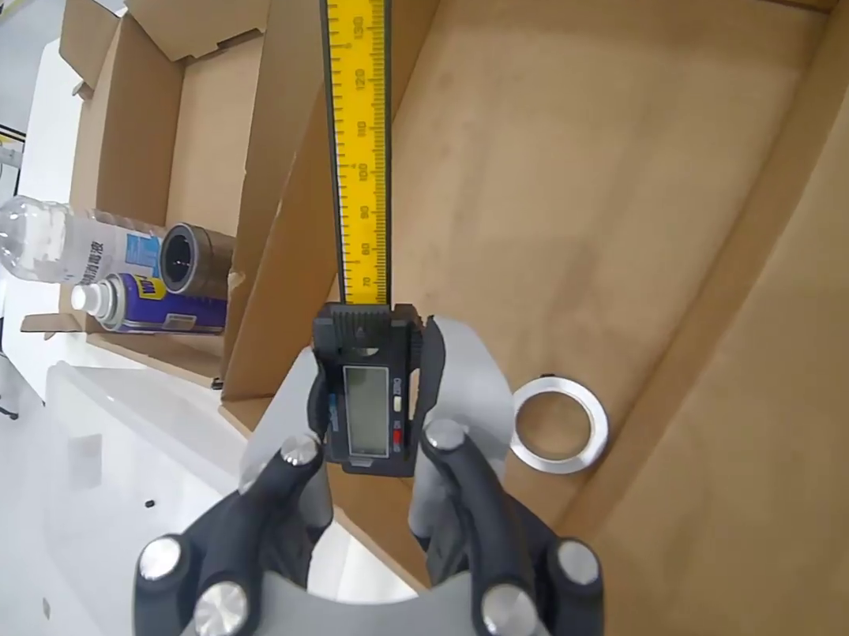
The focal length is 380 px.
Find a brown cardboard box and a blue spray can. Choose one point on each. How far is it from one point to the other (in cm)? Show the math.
Brown cardboard box: pixel (639, 184), depth ≈ 17.8 cm
Blue spray can: pixel (126, 303), depth ≈ 26.2 cm
Difference across the image ≈ 30.8 cm
Depth difference = 26.2 − 17.8 = 8.4 cm
Total distance = √(difference across the image² + depth difference²) = √(30.8² + 8.4²) = 31.9 cm
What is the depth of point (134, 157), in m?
0.364
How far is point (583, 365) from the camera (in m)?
0.193
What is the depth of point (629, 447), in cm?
15.5
